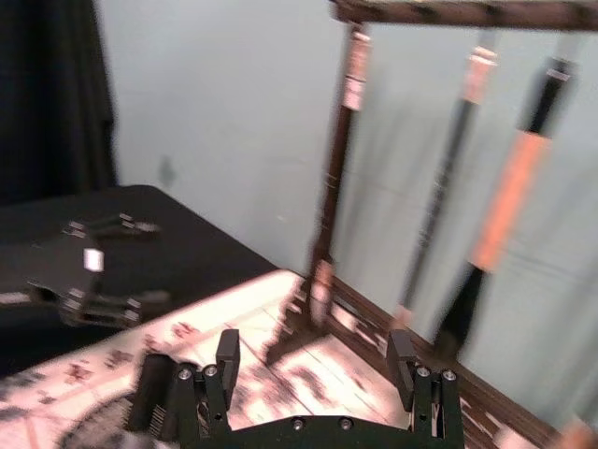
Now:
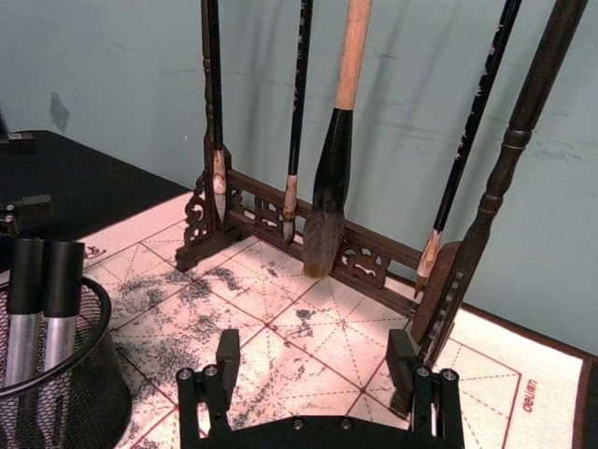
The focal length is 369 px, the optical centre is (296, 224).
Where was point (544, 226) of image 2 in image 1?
out of view
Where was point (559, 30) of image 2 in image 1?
out of view
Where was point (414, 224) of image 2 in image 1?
out of view
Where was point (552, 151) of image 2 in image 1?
out of view
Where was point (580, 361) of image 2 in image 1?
out of view
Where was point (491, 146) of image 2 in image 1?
out of view
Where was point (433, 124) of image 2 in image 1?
out of view
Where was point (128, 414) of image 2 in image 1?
out of view
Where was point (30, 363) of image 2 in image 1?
out of view
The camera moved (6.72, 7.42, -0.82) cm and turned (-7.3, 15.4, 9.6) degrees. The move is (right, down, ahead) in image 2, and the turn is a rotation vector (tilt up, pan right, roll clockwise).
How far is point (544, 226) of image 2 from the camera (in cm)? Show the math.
Match in image 1: out of view, so can't triangulate
Depth by eye ≈ 31.9 cm
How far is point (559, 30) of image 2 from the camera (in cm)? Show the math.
Match in image 1: out of view, so can't triangulate
Depth by eye ≈ 16.9 cm
